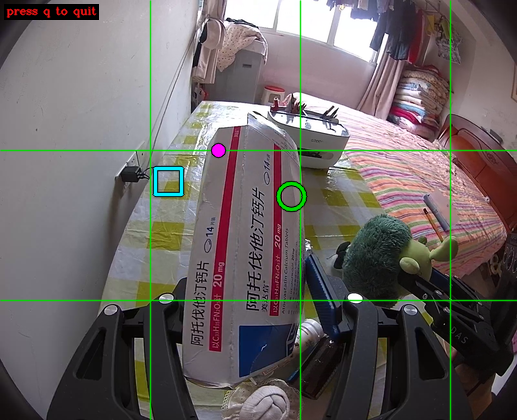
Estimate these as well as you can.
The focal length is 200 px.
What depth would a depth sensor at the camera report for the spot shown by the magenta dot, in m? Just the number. 0.10
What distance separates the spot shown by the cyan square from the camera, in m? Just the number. 0.38
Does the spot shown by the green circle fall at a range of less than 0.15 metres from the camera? Yes.
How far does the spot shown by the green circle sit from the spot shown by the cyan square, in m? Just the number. 0.34
